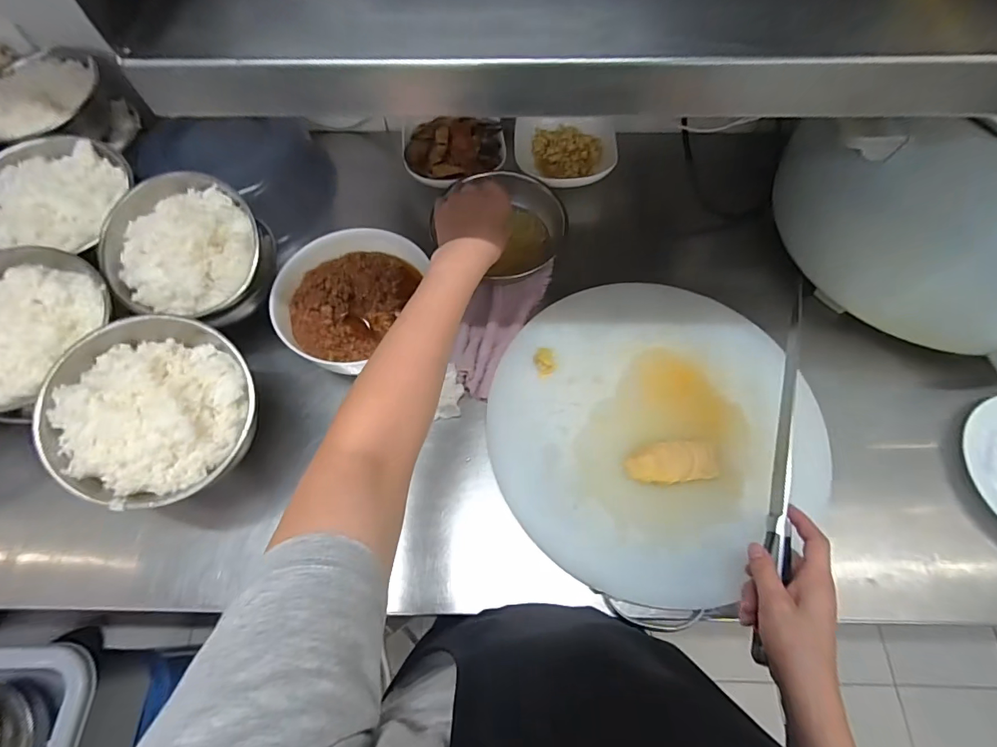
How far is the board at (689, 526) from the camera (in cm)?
50.1
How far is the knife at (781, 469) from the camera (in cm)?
42.4
